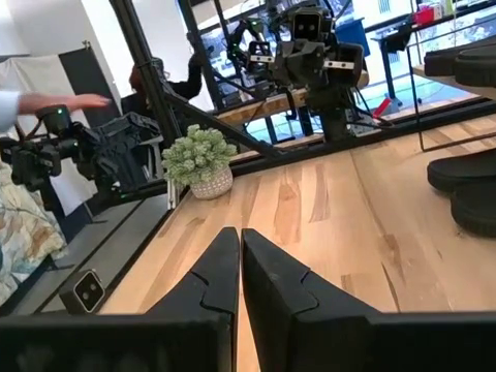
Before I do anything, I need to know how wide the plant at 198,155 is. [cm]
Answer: 13.5
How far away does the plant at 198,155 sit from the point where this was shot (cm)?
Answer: 65.4
